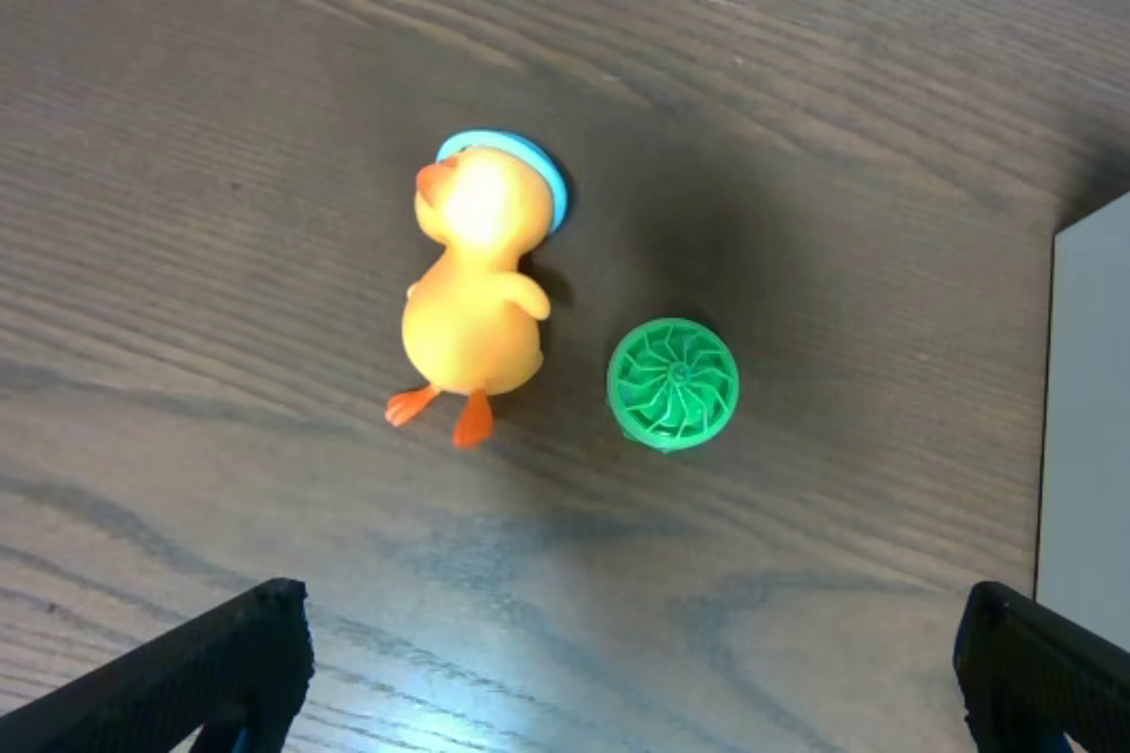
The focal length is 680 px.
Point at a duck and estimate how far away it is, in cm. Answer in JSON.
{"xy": [490, 189], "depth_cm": 25.1}
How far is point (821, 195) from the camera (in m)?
0.317
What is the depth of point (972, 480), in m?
0.295
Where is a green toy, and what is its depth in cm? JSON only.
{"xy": [672, 379], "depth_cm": 26.0}
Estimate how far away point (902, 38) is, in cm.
34.1
